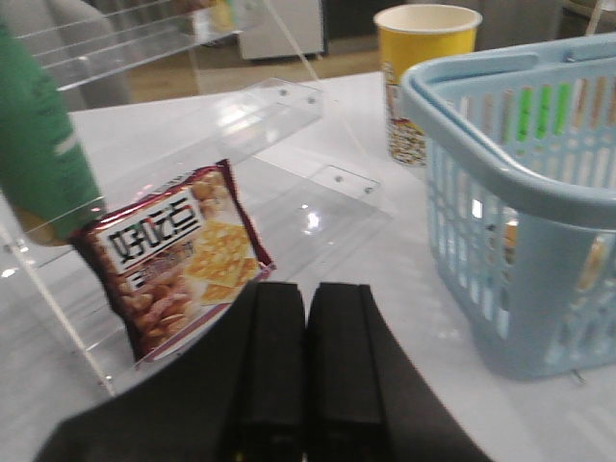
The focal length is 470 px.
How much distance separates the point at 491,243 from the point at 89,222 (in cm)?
29.9

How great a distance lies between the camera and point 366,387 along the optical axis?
0.256ft

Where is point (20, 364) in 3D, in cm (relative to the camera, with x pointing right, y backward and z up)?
(-24.7, -40.7, -13.2)

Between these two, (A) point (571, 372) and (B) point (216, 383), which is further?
(A) point (571, 372)

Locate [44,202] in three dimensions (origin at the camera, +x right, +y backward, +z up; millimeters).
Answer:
(-193, -349, 5)

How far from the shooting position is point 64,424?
6.3 cm

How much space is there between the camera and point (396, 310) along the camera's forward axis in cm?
42.7

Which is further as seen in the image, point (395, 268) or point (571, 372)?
point (395, 268)

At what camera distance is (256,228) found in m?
0.546

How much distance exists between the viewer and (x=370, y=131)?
73.2cm

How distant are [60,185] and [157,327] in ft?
0.428

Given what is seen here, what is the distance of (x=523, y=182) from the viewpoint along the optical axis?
24.9 cm

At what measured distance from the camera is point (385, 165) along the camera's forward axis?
2.117ft

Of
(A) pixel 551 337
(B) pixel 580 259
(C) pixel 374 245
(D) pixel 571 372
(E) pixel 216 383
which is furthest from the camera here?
(C) pixel 374 245

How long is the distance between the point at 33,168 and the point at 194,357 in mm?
310

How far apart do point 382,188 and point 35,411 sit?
0.424m

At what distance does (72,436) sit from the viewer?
0.200 ft

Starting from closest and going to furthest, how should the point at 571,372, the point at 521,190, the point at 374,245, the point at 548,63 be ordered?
the point at 521,190 < the point at 571,372 < the point at 548,63 < the point at 374,245

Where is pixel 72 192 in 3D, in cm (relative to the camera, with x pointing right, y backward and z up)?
(-17.7, -35.7, 1.3)

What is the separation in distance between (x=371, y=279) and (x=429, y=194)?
10.2cm

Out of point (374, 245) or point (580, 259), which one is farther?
point (374, 245)

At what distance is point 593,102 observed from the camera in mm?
448

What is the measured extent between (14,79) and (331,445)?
12.89 inches
